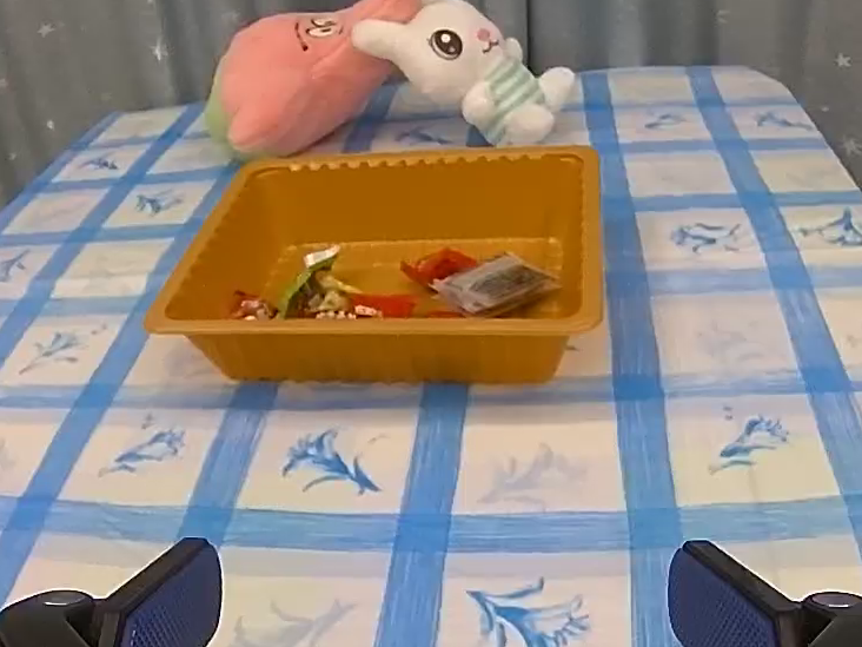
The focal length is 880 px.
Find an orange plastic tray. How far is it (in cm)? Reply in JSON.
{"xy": [391, 211], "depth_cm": 65.9}
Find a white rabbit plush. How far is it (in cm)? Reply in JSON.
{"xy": [450, 51], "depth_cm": 72.5}
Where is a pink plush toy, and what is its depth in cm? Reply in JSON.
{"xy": [293, 78], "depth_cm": 76.3}
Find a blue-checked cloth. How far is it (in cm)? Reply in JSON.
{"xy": [444, 561], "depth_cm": 42.5}
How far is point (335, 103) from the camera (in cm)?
79.2
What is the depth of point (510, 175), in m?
0.631
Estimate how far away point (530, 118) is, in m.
0.739
